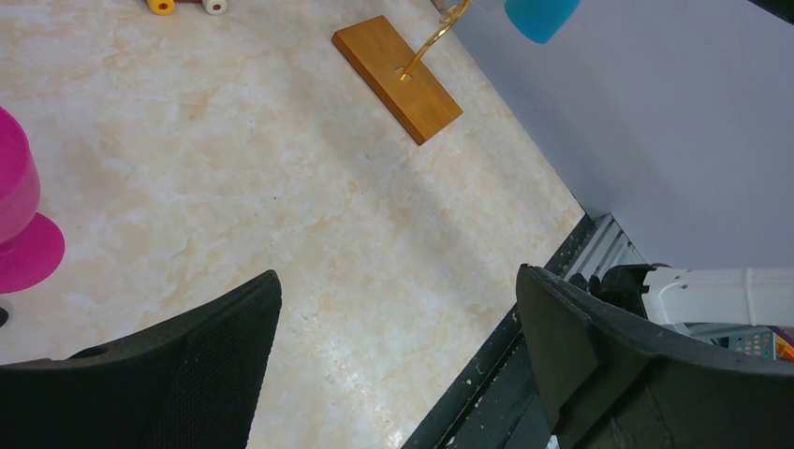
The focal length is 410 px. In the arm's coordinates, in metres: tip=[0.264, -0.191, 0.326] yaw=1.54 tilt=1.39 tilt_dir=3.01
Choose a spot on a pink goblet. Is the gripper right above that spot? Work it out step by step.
Pink goblet: at (23, 262)
Going straight down, the gripper lands at: (248, 377)
Gap right in the picture ≈ -0.197 m
Gap up in the picture ≈ 0.075 m
Picture right, in the arm's axes = (cos(yaw), sin(yaw)) = (cos(1.54), sin(1.54)) = (0.031, 1.000)
Picture up, in the arm's axes = (-sin(yaw), cos(yaw)) = (-1.000, 0.031)
Move = gap right * picture right + gap up * picture up = -0.197 * (0.031, 1.000) + 0.075 * (-1.000, 0.031) = (-0.081, -0.195) m
Target = tip + move = (0.264, -0.191) + (-0.081, -0.195) = (0.183, -0.386) m
Distance to move = sqrt((-0.081)^2 + (-0.195)^2) = 0.211 m
Lined up (within 0.02 m)? 0.211 >= 0.02, so no
